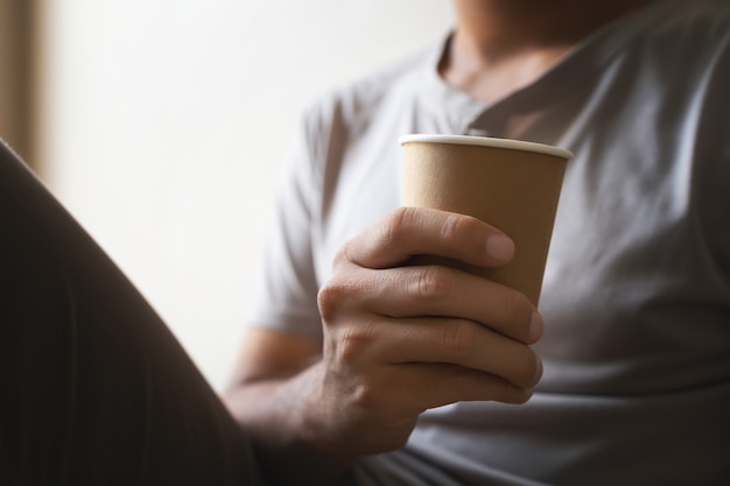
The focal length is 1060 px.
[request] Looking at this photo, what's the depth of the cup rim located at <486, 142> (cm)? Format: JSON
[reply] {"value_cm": 48.4}
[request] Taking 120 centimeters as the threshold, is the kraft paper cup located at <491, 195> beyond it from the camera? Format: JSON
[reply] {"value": false}
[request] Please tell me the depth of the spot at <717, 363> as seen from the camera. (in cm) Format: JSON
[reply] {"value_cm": 66.3}
